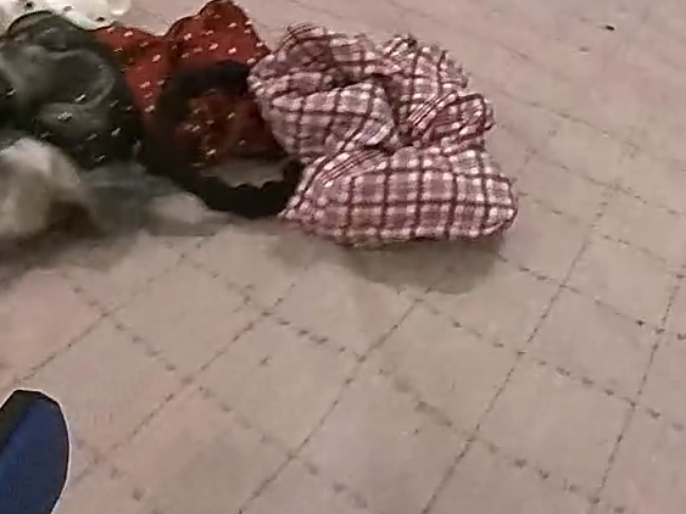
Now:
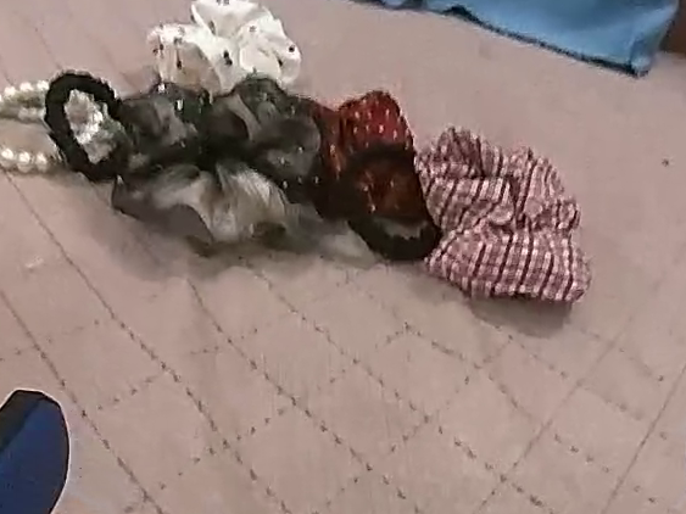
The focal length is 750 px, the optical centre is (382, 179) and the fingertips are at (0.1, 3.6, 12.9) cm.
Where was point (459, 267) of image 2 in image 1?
[326, 215]
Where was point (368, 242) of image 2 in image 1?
[207, 201]
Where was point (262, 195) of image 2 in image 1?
[40, 167]
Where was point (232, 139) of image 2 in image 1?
out of view
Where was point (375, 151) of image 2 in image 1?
[198, 77]
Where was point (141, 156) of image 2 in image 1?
out of view
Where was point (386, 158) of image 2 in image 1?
[217, 84]
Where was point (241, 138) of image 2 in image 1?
[8, 99]
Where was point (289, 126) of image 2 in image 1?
[65, 68]
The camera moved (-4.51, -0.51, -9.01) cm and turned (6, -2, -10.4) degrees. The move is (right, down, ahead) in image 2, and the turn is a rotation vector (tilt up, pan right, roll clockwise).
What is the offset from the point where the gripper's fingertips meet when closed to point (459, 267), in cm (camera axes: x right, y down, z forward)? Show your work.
In image 1: (326, 215)
Lens distortion: small
Corrected for the turn = (326, 215) rotated by (-6, 2, 10.4) degrees = (339, 285)
Disparity in x = 339 - 459 = -120 px
Pixels from centre = 339 - 382 = -43 px
Depth = (focal length * move right - pixels from centre * move ahead) / disparity = (750 * (-4.51) - (-43) * (-9.01)) / (-120) = (-3382.5 - 387.43) / (-120) = -3769.93 / (-120) = 31.4 cm
Right of the camera = (x - centre x) * depth / focal length = (459 - 382) * 31.4 / 750 = 3.2 cm
Down from the camera = (y - centre y) * depth / focal length = (267 - 179) * 31.4 / 750 = 3.7 cm
Offset = (right, down, depth) - fingertips = (3.2, 3.7, 31.4) - (0.1, 3.6, 12.9) = (3.1, 0.1, 18.5) cm
Would the fingertips close on that exact spot? no
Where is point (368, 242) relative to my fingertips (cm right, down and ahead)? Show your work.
In image 1: (207, 201)
Lens distortion: small
Corrected for the turn = (207, 201) rotated by (-6, 2, 10.4) degrees = (225, 250)
Disparity in x = 225 - 368 = -143 px
Pixels from centre = 225 - 382 = -157 px
Depth = (focal length * move right - pixels from centre * move ahead) / disparity = (750 * (-4.51) - (-157) * (-9.01)) / (-143) = (-3382.5 - 1414.57) / (-143) = -4797.07 / (-143) = 33.5 cm
Right of the camera = (x - centre x) * depth / focal length = (368 - 382) * 33.5 / 750 = -0.6 cm
Down from the camera = (y - centre y) * depth / focal length = (242 - 179) * 33.5 / 750 = 2.8 cm
Offset = (right, down, depth) - fingertips = (-0.6, 2.8, 33.5) - (0.1, 3.6, 12.9) = (-0.7, -0.8, 20.6) cm
Would the fingertips close on that exact spot? no
